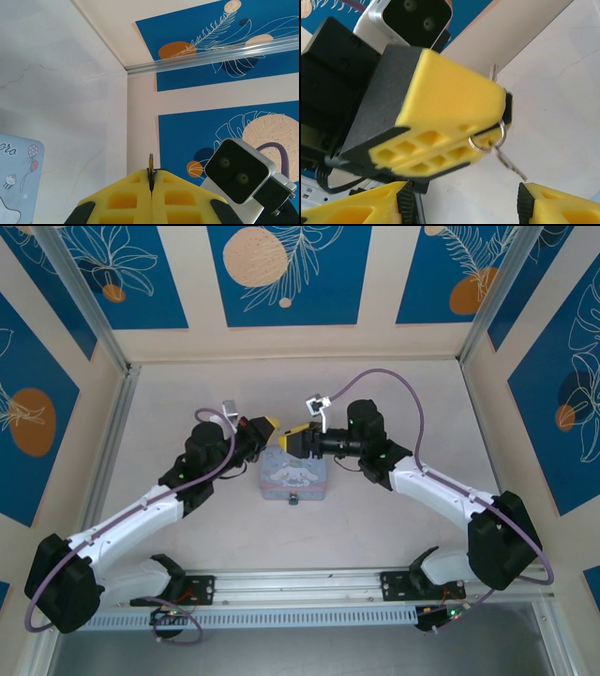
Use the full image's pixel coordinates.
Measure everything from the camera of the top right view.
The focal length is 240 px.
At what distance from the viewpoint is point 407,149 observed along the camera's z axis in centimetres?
10.1

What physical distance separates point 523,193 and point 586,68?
428 mm

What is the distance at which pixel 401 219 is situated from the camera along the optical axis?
82mm

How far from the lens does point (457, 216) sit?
433mm

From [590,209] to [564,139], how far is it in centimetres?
33.7

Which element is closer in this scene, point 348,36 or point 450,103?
point 450,103

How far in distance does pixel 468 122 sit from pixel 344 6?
599mm

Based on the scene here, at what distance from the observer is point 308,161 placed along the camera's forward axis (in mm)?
131

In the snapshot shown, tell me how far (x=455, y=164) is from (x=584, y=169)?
28.6 cm

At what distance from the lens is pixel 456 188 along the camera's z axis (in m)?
0.478

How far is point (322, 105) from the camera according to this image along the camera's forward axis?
0.117 m

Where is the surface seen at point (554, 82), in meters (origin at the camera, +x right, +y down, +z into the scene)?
(0.210, -0.059, 0.469)

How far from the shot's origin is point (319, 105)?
0.116m

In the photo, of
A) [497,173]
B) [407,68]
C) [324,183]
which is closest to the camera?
[407,68]

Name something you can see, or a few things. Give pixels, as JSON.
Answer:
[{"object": "ring", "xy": [488, 139]}]

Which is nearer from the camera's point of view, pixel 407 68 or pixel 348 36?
pixel 407 68

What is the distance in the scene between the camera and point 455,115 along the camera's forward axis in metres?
0.084

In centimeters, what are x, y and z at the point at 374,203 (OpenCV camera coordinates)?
(-2.3, 2.8, 7.4)
